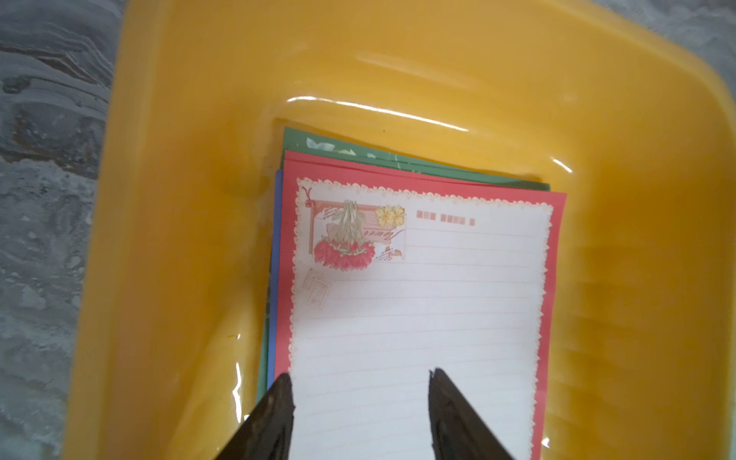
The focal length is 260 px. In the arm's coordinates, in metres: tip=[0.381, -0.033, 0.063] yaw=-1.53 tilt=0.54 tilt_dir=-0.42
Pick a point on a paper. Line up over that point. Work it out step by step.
Paper: pixel (438, 294)
Going straight down, the gripper lands at: (342, 340)
Offset right in the image ~ 0.055 m
Offset up in the image ~ 0.020 m
Image right, in the arm's axes = (cos(yaw), sin(yaw)) = (cos(-1.53), sin(-1.53)) = (0.041, -0.999)
Image up, in the arm's axes = (-sin(yaw), cos(yaw)) = (0.999, 0.041)
Move = offset right * image right + offset up * image up = 0.055 * (0.041, -0.999) + 0.020 * (0.999, 0.041) = (0.022, -0.054) m
New position = tip + move = (0.381, -0.033) + (0.022, -0.054) = (0.403, -0.087) m
Length of the move = sqrt(0.022**2 + (-0.054)**2) = 0.058 m
Lined up before moving (within 0.02 m)? 0.058 >= 0.02, so no
